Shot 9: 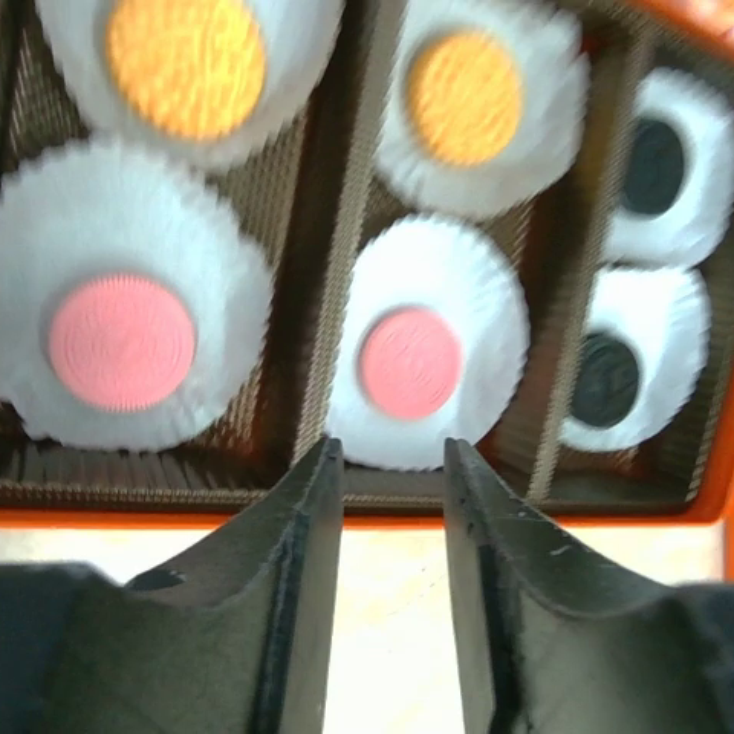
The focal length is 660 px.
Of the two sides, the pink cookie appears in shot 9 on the left.
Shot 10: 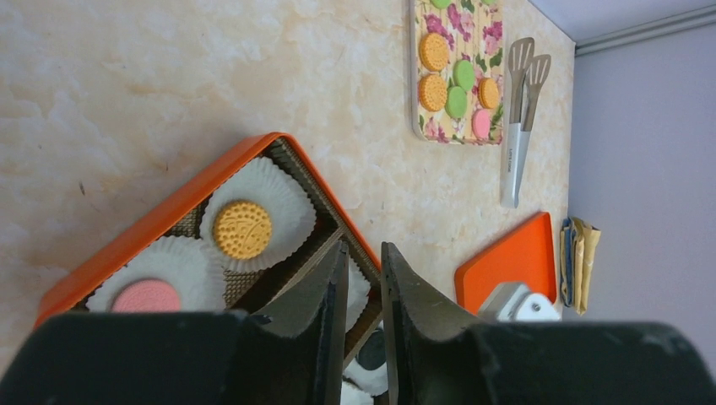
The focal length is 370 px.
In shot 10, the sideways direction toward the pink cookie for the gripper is left.
